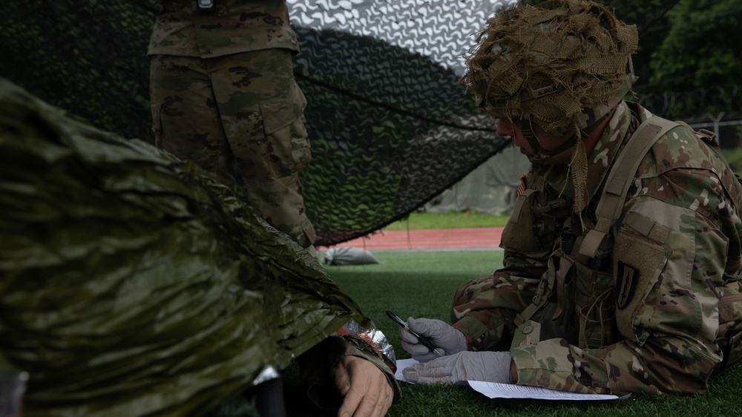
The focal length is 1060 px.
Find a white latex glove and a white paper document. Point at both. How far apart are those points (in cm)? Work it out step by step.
White latex glove: at (463, 369), depth ≈ 133.8 cm
White paper document: at (514, 390), depth ≈ 126.5 cm
Offset across the image ≈ 5.7 cm
Depth offset = 133.8 - 126.5 = 7.3 cm
Distance = √(offset across the image² + depth offset²) = √(5.7² + 7.3²) = 9.3 cm
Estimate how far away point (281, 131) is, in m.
1.666
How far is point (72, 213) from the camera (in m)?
0.847
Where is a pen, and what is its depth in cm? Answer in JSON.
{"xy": [413, 333], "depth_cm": 144.8}
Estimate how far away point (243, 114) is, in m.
1.647
